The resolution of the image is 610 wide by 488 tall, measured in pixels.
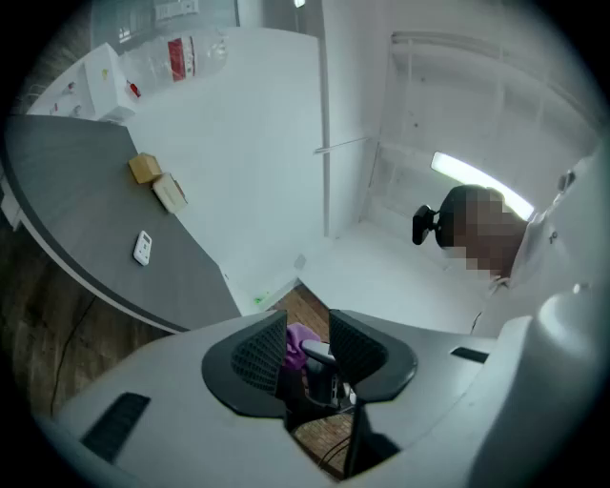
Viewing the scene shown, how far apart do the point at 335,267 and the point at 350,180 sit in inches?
47.85

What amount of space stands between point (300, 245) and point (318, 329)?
43.35 inches

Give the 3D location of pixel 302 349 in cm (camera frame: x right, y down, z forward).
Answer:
(-1.0, 20.0, 22.8)

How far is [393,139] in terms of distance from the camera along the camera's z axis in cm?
158.5

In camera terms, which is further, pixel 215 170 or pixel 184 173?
pixel 215 170

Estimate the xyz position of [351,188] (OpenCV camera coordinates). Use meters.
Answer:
(0.594, -0.725, 1.858)

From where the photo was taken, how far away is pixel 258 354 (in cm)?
7.4

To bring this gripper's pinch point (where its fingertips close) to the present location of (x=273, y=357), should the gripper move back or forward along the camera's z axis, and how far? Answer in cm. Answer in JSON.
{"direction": "back", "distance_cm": 2.0}

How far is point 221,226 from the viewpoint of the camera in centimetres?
102.1

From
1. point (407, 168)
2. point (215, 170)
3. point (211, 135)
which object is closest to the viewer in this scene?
point (211, 135)

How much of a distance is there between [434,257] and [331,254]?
1.682 metres

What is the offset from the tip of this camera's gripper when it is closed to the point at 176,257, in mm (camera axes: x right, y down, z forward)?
(-584, 21, 392)

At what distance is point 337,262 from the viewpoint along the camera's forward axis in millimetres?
2096

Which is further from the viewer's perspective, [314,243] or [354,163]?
[314,243]

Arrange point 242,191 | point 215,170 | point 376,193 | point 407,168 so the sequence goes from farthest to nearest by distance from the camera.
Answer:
point 376,193
point 407,168
point 242,191
point 215,170

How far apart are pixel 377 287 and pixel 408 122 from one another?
2253 millimetres

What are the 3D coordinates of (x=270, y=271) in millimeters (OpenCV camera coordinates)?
(-465, 374, 1726)

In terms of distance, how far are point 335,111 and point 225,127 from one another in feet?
3.168

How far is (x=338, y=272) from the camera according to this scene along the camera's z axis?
1.991 metres

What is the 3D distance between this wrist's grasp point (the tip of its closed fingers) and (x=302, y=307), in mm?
1919

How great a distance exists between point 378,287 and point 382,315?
37.5 cm

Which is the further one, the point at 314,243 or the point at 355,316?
the point at 314,243

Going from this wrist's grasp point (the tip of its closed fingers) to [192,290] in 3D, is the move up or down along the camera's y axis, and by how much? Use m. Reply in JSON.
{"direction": "down", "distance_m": 0.148}

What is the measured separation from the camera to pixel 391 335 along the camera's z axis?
63mm

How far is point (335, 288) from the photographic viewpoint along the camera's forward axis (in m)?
1.845

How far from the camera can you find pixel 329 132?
3.715ft

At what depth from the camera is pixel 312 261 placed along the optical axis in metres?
2.120
